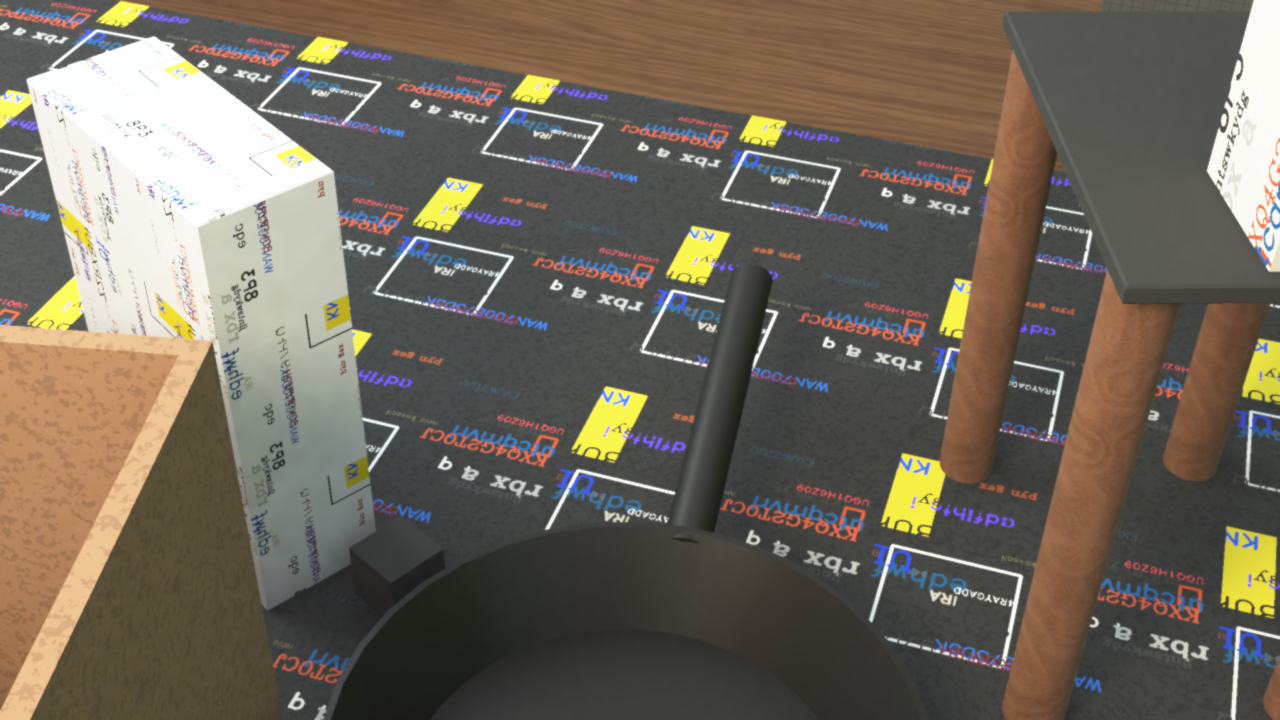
Is the breadth of the block at [393, 563] smaller than 3 inches? Write 1 for yes and 0 for no.
=> 1
What's nearer the camera in this picture, the box at [226, 271] or the block at [393, 563]? Use a full sentence.
=> Of the box at [226, 271] and the block at [393, 563], the camera is closer to the box.
